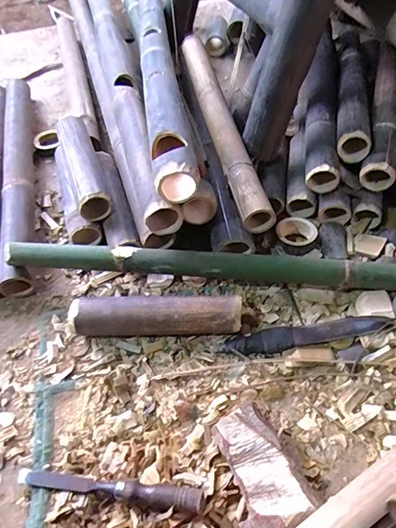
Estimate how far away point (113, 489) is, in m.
0.477
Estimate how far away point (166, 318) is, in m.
0.590
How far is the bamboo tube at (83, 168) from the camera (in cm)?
74.6
